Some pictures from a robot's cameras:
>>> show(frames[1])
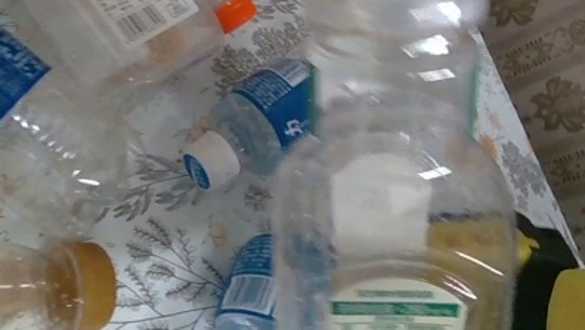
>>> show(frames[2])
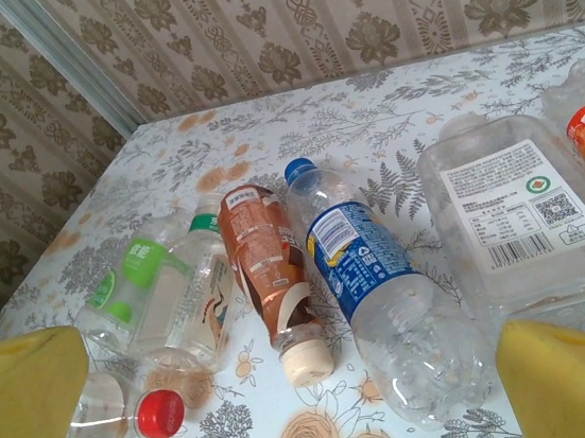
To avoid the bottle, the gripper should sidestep left.
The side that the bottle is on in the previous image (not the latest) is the left.
